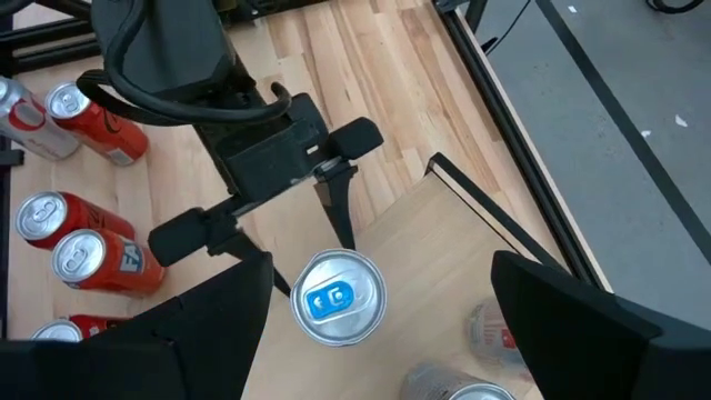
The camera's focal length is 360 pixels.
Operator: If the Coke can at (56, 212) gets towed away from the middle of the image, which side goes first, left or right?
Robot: left
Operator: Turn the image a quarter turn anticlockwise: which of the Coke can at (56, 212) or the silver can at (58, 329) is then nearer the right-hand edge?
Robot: the silver can
